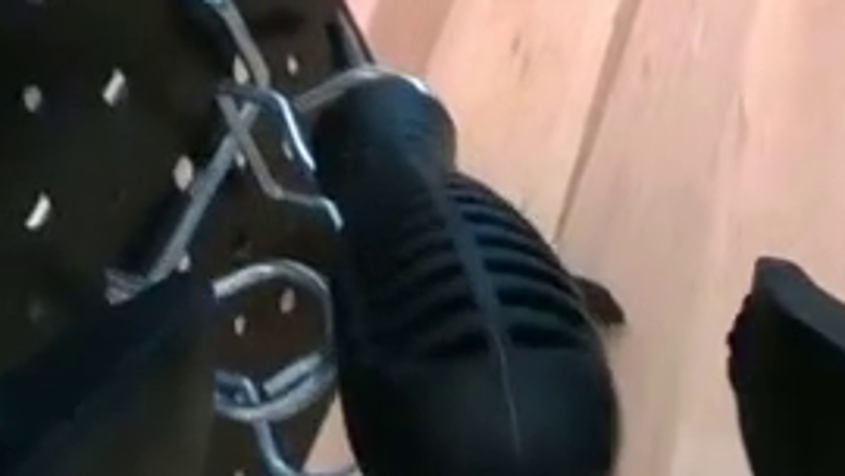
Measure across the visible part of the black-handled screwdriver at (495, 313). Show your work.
Physical size ~ 2.7 cm
Edge pixels: (336, 332), (591, 303)
Apparent size = sqrt((591 - 336)**2 + (332 - 303)**2) = 257 px
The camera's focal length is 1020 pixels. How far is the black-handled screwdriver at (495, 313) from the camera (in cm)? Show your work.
Distance = focal length * physical size / apparent size = 1020 * 2.7 / 257 = 10.7 cm
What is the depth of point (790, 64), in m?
0.303
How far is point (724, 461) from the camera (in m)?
0.240
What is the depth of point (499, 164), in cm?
31.1
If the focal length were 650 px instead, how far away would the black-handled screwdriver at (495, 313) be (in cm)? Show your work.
Distance = focal length * physical size / apparent size = 650 * 2.7 / 257 = 6.8 cm
